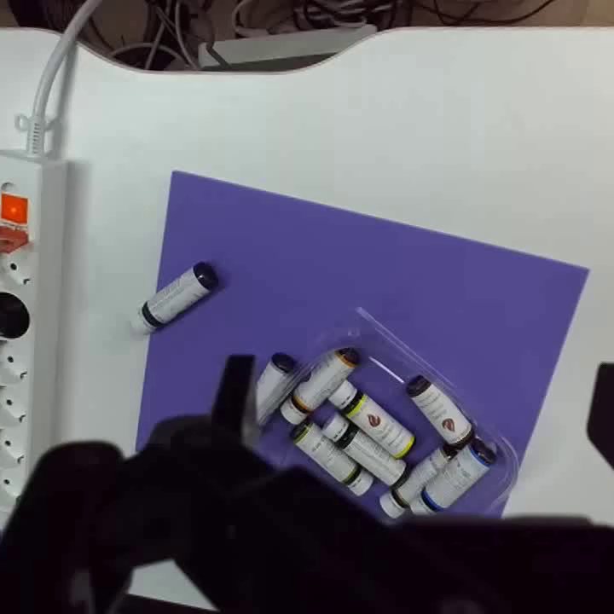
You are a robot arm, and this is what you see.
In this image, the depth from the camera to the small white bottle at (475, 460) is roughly 470 mm.
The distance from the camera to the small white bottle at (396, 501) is 523 mm.
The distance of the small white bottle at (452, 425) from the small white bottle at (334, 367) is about 103 mm.
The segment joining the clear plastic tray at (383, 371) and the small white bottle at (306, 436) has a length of 82 mm.
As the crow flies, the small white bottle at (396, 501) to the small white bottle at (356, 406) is 93 mm.
